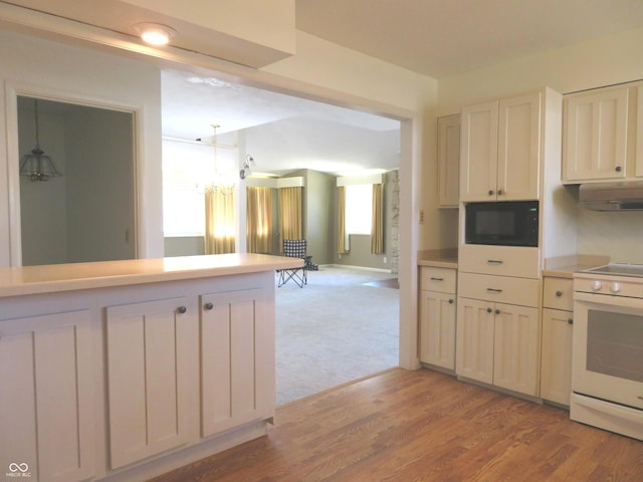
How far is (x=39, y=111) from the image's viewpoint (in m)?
4.72

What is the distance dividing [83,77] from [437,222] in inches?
119

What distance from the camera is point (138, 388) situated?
1.93 m

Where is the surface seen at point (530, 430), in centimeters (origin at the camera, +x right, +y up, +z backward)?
(124, -113, -254)

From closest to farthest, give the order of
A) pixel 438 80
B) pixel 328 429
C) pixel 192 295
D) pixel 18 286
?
pixel 18 286, pixel 192 295, pixel 328 429, pixel 438 80

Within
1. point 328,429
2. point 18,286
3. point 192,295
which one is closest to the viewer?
point 18,286

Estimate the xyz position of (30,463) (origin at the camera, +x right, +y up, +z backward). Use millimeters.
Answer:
(-1123, -859, -1650)

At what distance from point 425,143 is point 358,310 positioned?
3079mm

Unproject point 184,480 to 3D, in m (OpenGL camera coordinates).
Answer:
(-0.65, -1.13, -2.03)

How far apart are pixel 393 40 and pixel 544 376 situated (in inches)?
96.7

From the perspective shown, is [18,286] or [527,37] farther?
[527,37]

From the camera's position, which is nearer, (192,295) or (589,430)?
(192,295)

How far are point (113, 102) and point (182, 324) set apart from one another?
2145 millimetres

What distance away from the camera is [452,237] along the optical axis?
153 inches

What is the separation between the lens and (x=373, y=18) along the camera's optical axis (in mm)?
2545

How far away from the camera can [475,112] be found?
3.14m

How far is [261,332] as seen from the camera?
2379 mm

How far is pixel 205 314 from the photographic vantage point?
214 cm

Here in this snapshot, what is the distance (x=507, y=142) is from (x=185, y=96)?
10.6ft

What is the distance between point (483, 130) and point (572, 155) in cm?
61

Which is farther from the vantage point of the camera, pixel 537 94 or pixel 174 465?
pixel 537 94

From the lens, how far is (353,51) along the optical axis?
3.04 meters

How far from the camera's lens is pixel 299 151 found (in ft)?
30.9
